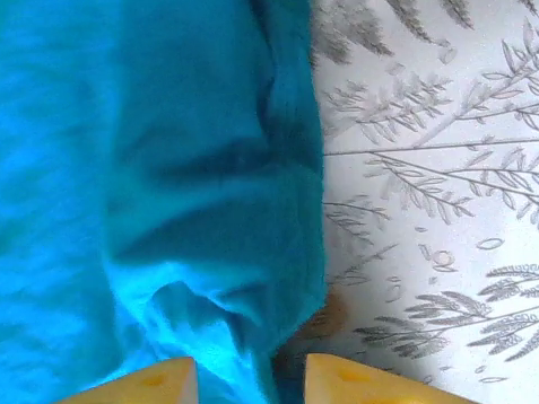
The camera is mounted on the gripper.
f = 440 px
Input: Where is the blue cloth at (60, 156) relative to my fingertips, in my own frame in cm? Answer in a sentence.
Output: The move is 9.1 centimeters to the left, 0.4 centimeters up and 13.8 centimeters forward.
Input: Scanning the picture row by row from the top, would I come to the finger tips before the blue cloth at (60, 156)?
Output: No.
